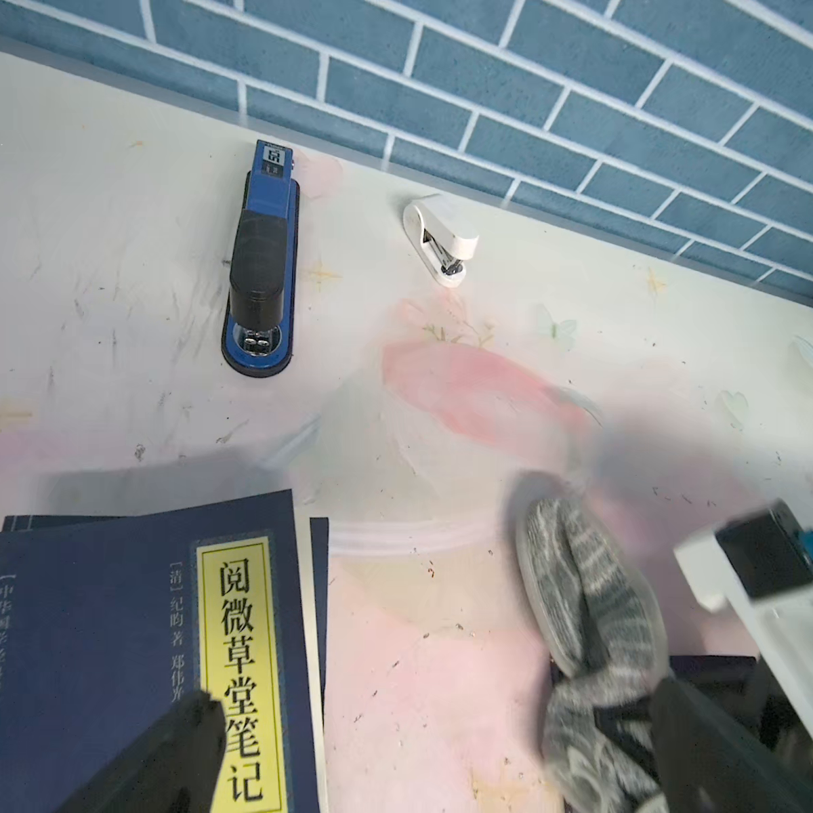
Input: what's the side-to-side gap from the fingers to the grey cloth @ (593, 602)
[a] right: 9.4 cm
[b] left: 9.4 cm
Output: [a]
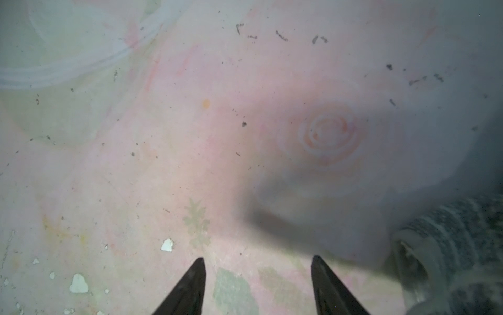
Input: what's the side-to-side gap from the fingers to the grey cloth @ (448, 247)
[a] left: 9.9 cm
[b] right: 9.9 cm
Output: [b]
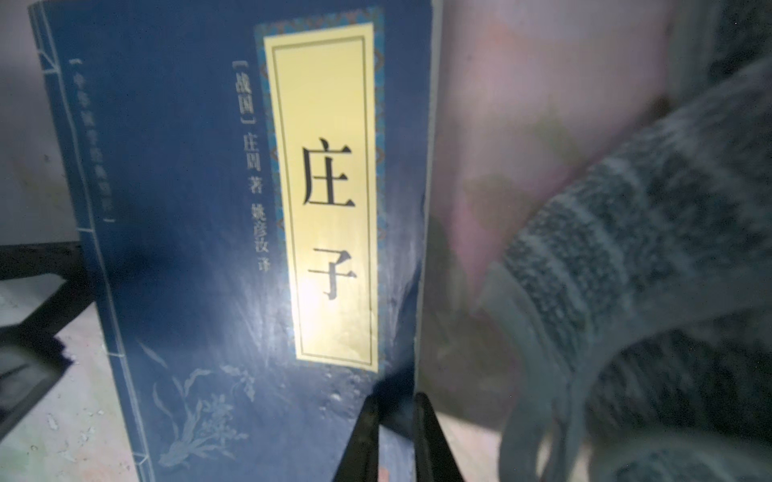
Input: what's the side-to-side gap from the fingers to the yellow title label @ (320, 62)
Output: left: 1.7 cm
